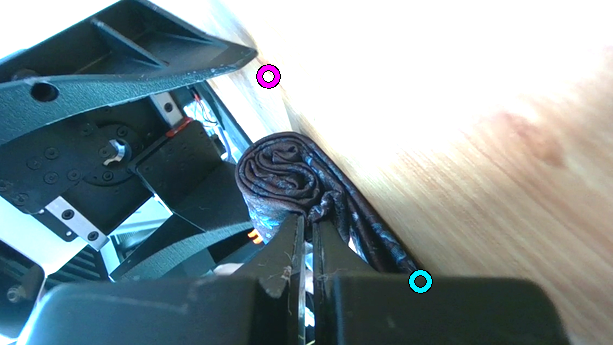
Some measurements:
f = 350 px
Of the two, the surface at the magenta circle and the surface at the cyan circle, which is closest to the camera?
surface at the cyan circle
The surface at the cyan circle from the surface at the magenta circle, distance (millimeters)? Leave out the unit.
129
